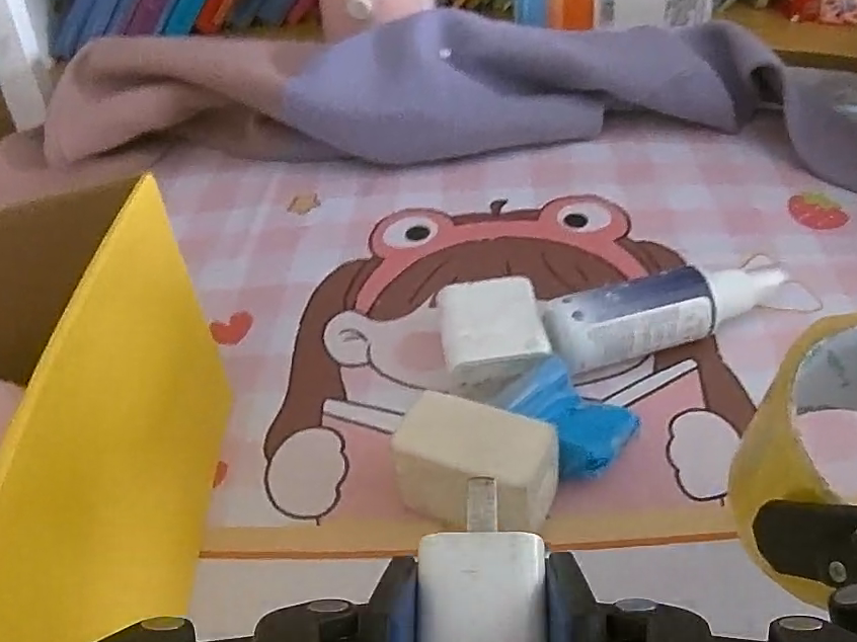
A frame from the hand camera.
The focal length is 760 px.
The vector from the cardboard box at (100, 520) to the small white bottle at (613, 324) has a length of 205 mm.
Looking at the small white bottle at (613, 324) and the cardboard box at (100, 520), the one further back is the small white bottle.
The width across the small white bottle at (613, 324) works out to 32 mm.
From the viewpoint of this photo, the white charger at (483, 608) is 129 mm away.
